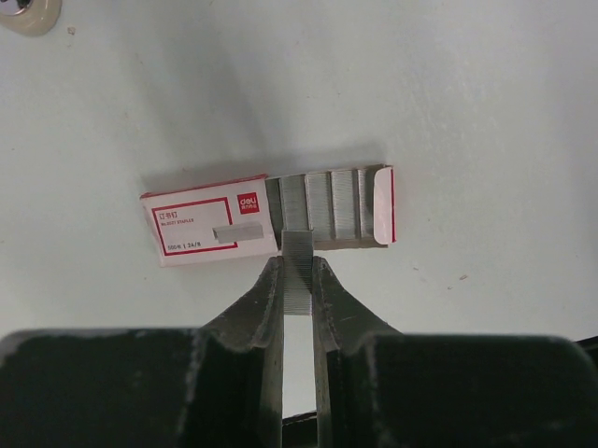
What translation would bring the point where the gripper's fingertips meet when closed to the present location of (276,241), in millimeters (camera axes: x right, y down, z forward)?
(-13, -9, 41)

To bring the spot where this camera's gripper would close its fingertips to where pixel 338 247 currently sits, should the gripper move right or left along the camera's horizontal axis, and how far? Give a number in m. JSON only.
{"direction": "right", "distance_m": 0.020}

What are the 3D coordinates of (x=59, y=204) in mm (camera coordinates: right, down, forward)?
(-140, -13, 208)

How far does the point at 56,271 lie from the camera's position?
0.722 feet

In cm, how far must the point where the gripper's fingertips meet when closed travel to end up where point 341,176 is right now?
5.7

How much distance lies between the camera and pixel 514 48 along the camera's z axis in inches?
6.32

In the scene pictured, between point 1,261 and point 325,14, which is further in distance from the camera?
point 1,261

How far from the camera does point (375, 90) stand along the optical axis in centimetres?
17.2

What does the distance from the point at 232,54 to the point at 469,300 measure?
174mm

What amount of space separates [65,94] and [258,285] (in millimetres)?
162

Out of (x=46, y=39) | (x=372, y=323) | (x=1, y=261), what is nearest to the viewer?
(x=372, y=323)

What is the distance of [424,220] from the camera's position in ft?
0.609

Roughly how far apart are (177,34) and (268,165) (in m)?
0.077

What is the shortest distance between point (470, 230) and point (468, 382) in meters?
0.169

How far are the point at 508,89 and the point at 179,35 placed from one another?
15.7 cm

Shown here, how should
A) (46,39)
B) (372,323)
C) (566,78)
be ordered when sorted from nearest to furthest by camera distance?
(372,323)
(566,78)
(46,39)

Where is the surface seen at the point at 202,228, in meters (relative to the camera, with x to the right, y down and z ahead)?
(-0.052, 0.001, 0.190)

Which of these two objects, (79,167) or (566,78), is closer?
(566,78)

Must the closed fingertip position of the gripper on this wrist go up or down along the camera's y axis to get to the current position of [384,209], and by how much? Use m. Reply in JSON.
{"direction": "up", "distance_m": 0.025}

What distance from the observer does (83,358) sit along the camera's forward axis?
0.107ft

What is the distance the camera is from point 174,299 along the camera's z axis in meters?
0.215

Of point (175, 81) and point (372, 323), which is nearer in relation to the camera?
point (372, 323)

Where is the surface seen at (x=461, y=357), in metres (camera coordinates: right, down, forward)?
(0.014, 0.012, 0.033)

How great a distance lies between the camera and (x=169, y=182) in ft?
0.644

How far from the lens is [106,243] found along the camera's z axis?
8.30 inches

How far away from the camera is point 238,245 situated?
19.0 centimetres

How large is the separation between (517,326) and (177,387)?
0.209 m
